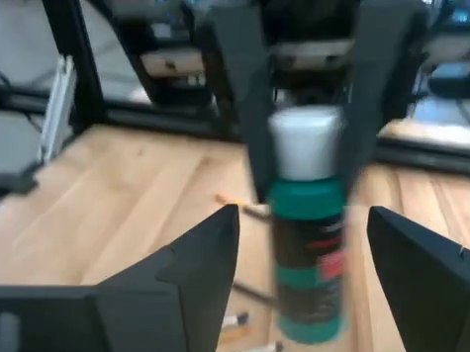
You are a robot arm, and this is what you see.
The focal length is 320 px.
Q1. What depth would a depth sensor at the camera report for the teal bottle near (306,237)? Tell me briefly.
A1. Roughly 0.11m from the viewpoint.

